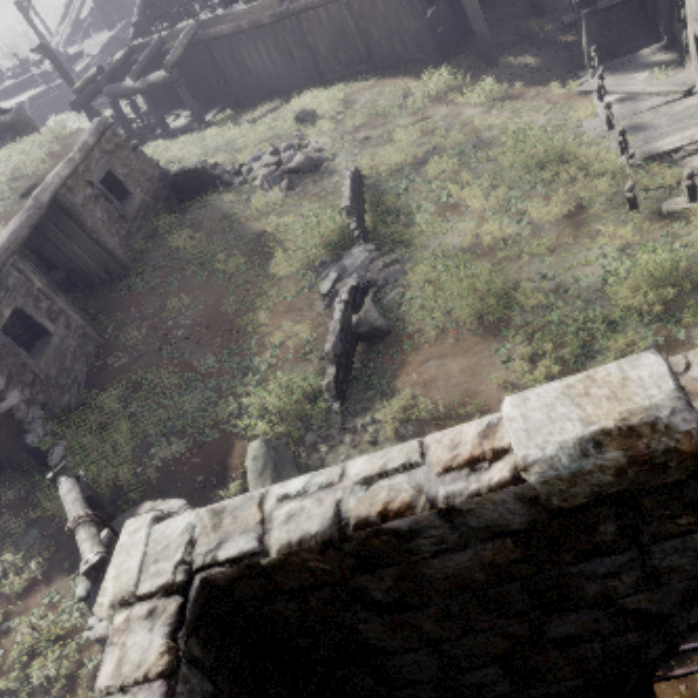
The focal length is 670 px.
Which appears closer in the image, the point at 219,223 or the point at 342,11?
the point at 219,223

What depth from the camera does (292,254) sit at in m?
15.3

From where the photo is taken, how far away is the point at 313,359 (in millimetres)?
12740

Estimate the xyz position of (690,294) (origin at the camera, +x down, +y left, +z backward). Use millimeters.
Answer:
(-973, -5946, -11280)

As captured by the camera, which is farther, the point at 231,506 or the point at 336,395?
the point at 336,395

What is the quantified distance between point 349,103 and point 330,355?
1297cm

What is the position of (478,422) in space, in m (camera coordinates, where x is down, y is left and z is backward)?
(0.34, -0.62, -3.16)

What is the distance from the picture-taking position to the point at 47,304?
13.6 meters

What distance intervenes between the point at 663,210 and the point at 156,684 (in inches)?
527

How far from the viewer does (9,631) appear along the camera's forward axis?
1007 cm

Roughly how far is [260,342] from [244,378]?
3.27 ft

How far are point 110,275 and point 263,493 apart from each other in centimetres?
1397

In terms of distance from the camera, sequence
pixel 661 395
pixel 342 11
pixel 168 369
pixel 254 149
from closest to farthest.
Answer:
pixel 661 395
pixel 168 369
pixel 254 149
pixel 342 11

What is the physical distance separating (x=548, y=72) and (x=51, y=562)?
1829cm

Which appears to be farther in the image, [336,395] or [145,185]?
[145,185]

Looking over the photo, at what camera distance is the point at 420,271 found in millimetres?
13668

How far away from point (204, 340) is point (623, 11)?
18845 mm

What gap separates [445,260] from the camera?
1404 cm

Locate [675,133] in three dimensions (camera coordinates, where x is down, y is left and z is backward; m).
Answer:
(-5.03, -7.60, -14.83)

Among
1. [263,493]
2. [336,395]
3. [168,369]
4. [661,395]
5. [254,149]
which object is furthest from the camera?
[254,149]

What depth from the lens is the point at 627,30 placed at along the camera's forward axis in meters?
20.9

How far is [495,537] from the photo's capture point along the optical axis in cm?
316

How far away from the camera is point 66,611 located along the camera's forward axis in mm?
10000
